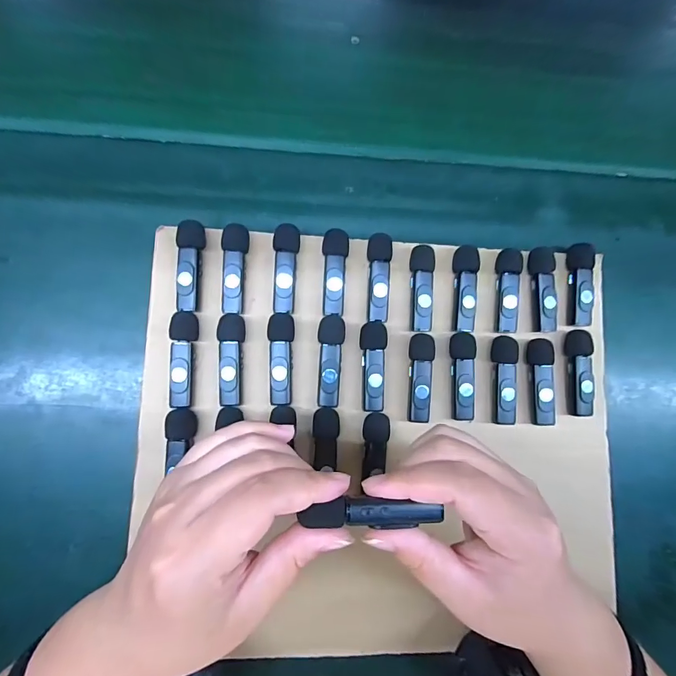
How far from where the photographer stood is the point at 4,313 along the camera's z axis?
11.40 inches

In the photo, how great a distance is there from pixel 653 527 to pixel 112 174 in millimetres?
498

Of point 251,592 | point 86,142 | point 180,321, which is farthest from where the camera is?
point 86,142

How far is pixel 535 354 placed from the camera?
308mm

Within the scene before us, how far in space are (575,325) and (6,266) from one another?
43.3 cm

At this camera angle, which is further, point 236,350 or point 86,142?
point 86,142

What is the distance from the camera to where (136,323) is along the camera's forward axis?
29.0 centimetres

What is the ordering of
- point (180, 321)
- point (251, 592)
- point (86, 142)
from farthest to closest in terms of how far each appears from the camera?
point (86, 142) → point (180, 321) → point (251, 592)

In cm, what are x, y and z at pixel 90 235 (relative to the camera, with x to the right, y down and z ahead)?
(-18.1, -7.5, 29.3)

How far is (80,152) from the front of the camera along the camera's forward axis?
306 millimetres

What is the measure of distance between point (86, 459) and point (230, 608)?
0.18 meters

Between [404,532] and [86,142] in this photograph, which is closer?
[404,532]

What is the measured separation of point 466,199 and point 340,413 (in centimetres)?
20.2

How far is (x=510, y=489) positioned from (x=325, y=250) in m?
0.20

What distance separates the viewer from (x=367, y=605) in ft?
0.95

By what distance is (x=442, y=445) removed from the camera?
19.3 cm

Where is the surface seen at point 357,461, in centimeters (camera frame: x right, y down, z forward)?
(1.4, 8.9, 29.0)

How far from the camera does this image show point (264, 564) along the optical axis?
0.18m

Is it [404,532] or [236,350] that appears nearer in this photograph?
[404,532]

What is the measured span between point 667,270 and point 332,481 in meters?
0.34

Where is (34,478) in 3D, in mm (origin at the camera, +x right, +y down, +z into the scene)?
(-215, 100, 284)

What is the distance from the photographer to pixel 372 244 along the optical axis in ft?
0.99

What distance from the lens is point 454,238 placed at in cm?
31.9
